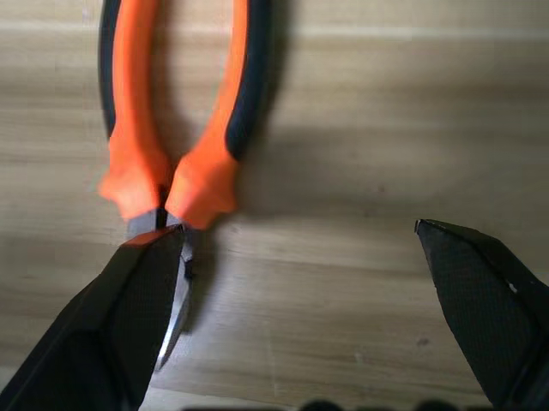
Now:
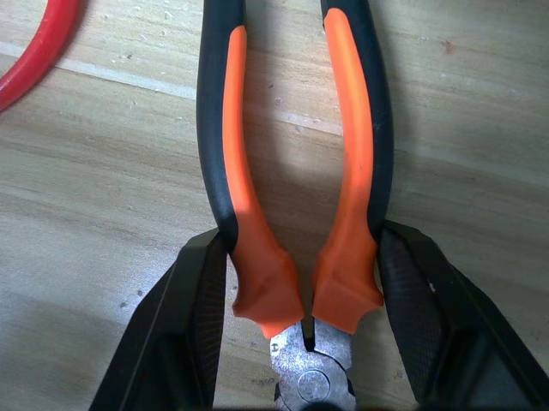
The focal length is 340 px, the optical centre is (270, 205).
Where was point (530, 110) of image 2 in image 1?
out of view
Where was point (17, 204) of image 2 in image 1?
out of view
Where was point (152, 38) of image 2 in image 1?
out of view
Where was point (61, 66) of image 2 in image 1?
out of view
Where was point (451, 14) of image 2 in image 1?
out of view
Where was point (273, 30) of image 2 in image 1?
out of view
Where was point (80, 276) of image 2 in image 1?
out of view
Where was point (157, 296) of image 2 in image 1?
on the gripper
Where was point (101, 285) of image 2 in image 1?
out of view
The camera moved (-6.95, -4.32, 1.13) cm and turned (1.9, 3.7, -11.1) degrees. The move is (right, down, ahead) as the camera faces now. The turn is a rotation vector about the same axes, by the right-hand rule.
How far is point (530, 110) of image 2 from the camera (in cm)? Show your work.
In image 1: out of view, so can't triangulate
Depth ≈ 10.4 cm
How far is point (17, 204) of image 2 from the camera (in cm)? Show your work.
In image 1: out of view, so can't triangulate
Depth ≈ 11.4 cm
